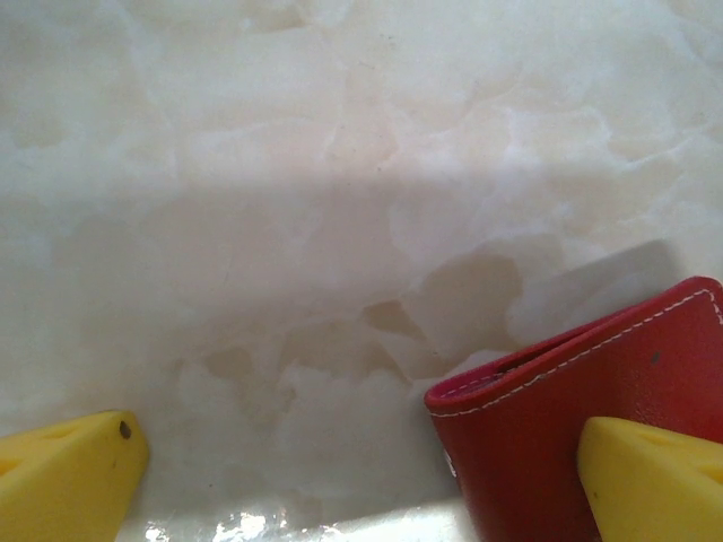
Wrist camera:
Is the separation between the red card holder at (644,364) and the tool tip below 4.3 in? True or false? true
